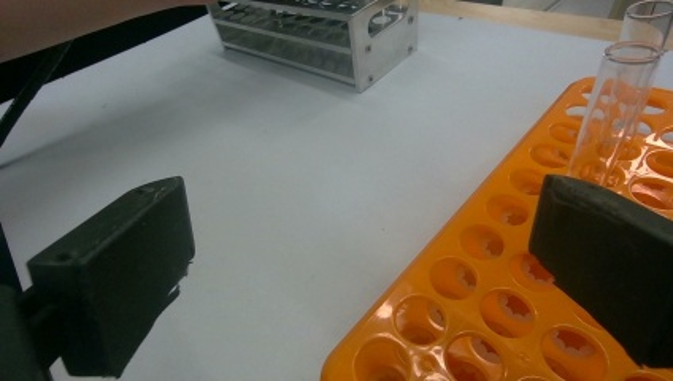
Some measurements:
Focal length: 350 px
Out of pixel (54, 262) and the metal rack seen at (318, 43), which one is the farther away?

The metal rack seen at (318, 43) is further.

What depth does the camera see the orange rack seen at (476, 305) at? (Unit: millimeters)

About 129 millimeters.

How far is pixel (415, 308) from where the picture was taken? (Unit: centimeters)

Around 13.5 centimeters.

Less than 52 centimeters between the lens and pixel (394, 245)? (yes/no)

Yes.

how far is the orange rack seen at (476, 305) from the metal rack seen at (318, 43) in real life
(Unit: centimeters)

Roughly 28.6 centimeters.

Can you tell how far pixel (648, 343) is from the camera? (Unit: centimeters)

About 6.3 centimeters.

